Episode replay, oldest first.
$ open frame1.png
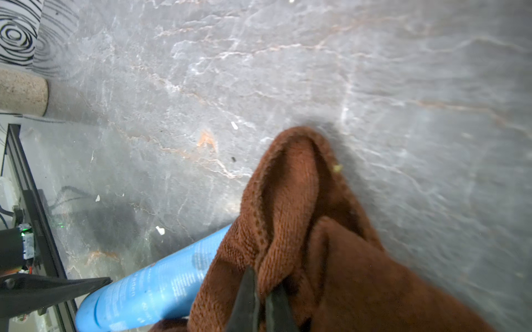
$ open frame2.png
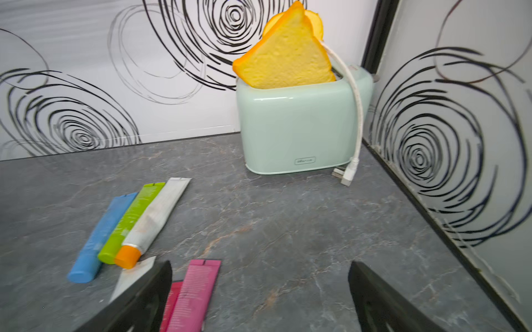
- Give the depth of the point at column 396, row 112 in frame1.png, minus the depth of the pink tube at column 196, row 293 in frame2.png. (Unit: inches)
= -6.0
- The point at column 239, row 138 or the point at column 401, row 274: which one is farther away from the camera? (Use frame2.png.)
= point at column 239, row 138
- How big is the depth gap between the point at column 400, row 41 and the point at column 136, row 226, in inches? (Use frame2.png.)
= 3.2
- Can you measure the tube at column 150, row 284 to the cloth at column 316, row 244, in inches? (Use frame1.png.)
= 4.2
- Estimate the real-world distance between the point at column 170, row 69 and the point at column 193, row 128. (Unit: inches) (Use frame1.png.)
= 2.2
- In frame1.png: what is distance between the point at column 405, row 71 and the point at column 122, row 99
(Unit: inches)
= 9.2
